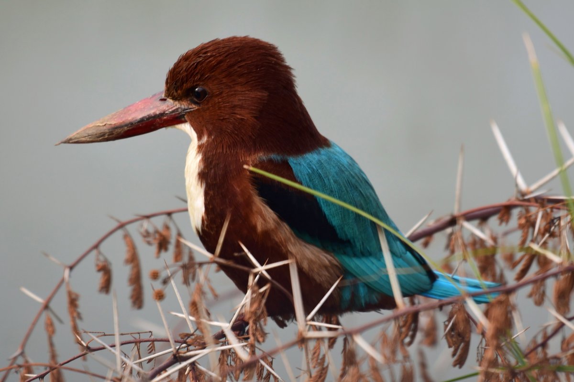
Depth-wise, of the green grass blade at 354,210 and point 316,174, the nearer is the green grass blade at 354,210.
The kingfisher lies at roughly 0.447 m from the camera.
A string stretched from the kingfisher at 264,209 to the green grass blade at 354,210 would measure 0.072 m.
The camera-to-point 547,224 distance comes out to 0.440 m.
